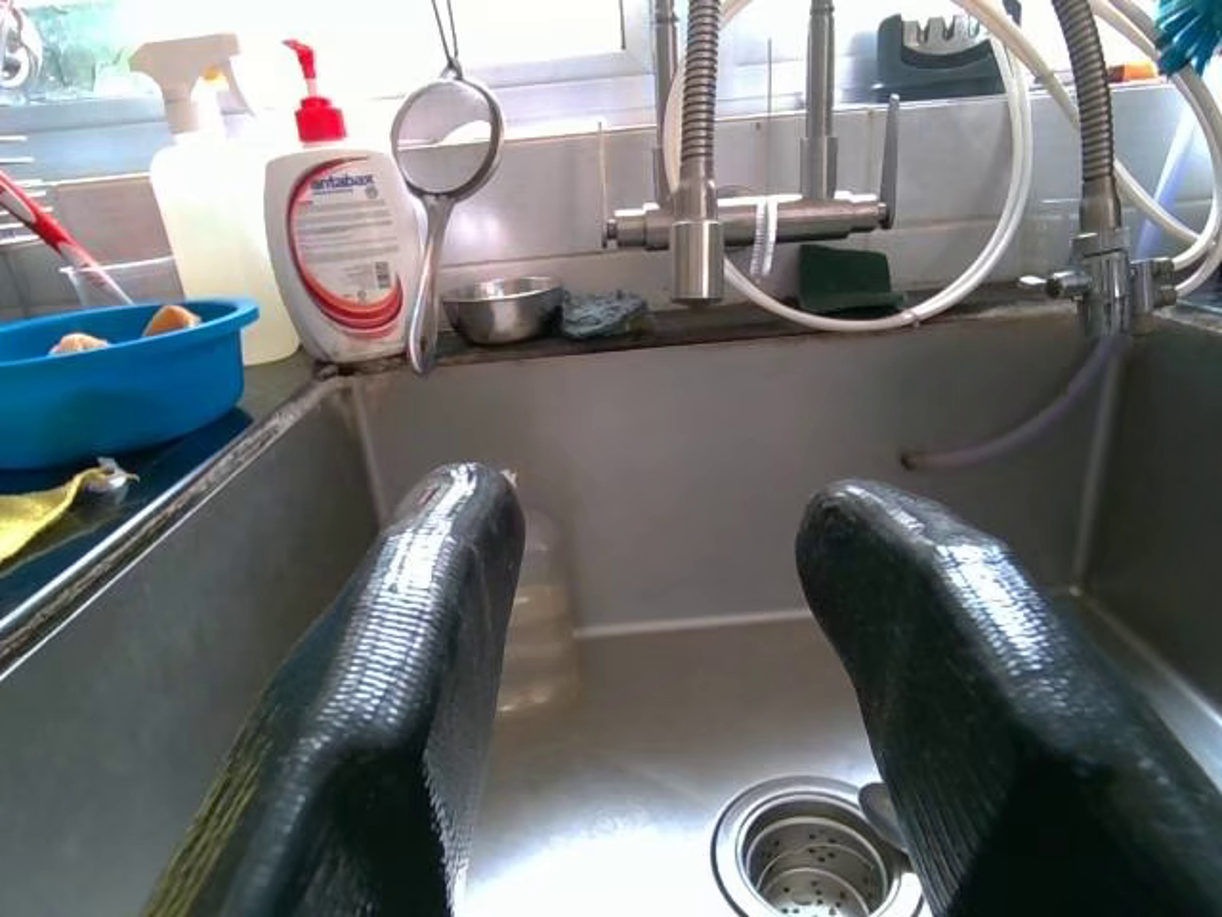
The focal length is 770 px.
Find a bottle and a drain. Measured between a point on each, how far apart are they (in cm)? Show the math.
Bottle: pixel (340, 214), depth ≈ 47.5 cm
Drain: pixel (799, 851), depth ≈ 41.4 cm
Offset in the image plane ≈ 45.4 cm
Depth offset = 47.5 − 41.4 = 6.1 cm
Distance = √(offset in the image plane² + depth offset²) = √(45.4² + 6.1²) = 45.8 cm
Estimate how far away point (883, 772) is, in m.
0.08
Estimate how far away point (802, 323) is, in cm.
48.3
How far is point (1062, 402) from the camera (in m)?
0.52
